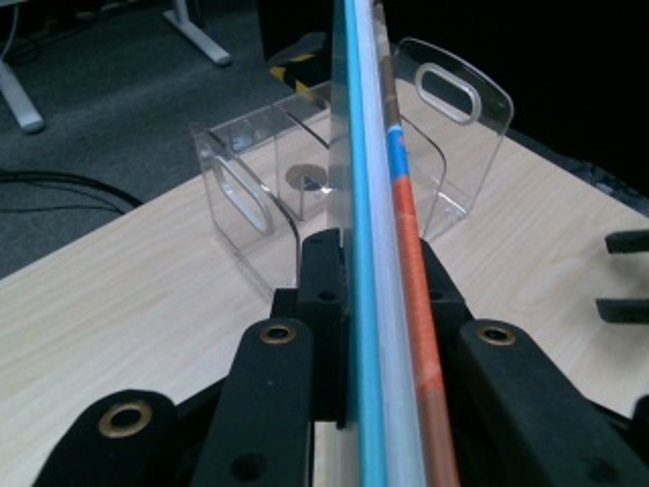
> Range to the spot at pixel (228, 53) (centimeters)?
194.5 centimeters
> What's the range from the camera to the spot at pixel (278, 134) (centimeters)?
42.4 centimeters
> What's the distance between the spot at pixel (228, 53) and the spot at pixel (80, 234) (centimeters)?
107.9 centimeters
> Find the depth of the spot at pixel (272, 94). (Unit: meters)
1.810 meters
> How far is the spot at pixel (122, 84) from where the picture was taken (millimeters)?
1800 millimeters
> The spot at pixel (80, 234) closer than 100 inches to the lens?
yes
